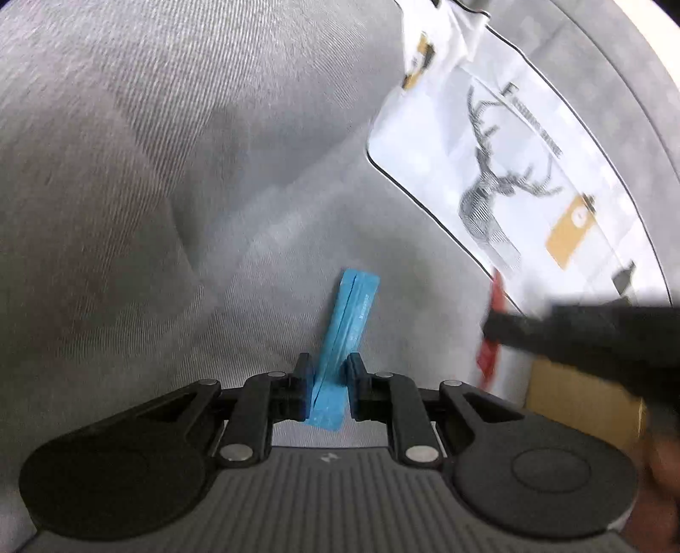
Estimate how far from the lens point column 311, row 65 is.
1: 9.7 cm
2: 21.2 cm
1
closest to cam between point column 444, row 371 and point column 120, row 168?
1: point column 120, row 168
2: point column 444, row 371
1
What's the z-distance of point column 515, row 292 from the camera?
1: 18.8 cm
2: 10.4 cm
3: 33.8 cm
3
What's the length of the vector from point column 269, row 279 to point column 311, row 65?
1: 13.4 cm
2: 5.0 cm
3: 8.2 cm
1
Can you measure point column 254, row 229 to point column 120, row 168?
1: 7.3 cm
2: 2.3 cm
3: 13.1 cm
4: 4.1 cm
3
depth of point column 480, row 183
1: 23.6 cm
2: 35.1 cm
2
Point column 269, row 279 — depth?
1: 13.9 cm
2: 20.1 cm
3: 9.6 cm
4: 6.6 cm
2
